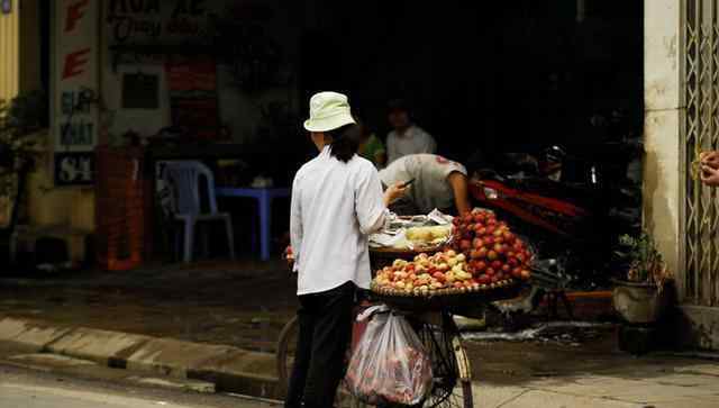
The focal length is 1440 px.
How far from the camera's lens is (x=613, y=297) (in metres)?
10.2

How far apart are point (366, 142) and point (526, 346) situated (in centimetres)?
507

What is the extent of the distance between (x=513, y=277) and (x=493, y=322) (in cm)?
382

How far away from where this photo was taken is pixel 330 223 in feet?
23.8

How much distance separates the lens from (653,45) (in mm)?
10008

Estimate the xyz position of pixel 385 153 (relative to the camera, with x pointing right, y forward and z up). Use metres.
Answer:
(0.27, 14.82, 0.52)

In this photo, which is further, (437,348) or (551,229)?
(551,229)

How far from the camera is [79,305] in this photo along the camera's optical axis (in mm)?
13656

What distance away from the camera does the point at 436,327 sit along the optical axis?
7.70m

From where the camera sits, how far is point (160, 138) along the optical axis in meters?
16.9

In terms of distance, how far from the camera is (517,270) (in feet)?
24.4

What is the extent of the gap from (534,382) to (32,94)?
901 cm

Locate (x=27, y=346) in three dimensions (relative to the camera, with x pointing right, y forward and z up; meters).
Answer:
(-2.76, 11.94, -1.19)

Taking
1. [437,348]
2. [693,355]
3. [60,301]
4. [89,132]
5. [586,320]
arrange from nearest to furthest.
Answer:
[437,348] < [693,355] < [586,320] < [60,301] < [89,132]

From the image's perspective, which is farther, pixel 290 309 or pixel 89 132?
pixel 89 132

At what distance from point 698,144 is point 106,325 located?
5260 millimetres

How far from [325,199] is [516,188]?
4.41 meters

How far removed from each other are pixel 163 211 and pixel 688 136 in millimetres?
7931

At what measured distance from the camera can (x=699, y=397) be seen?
834cm

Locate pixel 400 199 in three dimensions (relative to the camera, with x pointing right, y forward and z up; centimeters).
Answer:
(29, 1005, 3)

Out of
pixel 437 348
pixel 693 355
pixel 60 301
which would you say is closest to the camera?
pixel 437 348

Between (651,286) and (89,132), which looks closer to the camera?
(651,286)

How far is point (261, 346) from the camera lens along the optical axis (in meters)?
10.8
